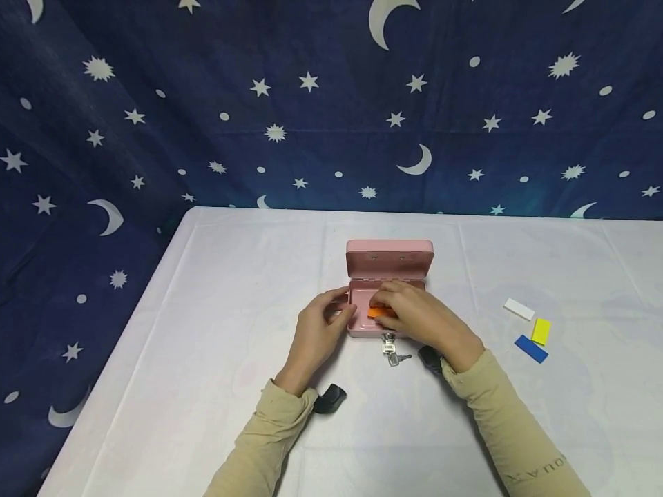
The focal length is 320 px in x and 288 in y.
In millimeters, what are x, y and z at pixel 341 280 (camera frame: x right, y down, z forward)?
(19, 63, 564)

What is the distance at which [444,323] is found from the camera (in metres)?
0.394

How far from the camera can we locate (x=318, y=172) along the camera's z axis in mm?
599

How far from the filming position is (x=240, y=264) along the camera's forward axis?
608mm

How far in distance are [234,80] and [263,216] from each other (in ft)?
0.937

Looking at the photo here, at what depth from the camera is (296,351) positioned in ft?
1.428

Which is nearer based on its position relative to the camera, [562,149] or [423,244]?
[423,244]

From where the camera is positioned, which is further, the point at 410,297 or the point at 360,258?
the point at 360,258

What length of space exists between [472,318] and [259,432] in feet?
1.154

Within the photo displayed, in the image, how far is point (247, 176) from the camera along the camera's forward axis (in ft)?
2.021

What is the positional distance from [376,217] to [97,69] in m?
0.495

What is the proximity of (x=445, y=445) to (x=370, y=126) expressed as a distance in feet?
1.682

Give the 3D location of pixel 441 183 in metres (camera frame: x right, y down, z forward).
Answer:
(0.207, -0.136, 0.591)

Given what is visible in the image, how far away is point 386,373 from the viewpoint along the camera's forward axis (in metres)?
0.468

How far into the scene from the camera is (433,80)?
1.450ft

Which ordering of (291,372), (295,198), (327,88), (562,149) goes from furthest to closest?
(295,198) > (562,149) > (327,88) > (291,372)

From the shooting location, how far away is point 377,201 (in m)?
0.639

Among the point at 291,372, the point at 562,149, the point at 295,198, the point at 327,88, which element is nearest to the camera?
the point at 291,372

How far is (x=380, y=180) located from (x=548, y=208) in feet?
1.106

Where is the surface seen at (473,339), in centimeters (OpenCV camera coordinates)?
(17.3, 12.3, 38.3)

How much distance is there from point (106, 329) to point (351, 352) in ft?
1.259

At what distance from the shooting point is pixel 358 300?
0.535 m

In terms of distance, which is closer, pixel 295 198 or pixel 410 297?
pixel 410 297
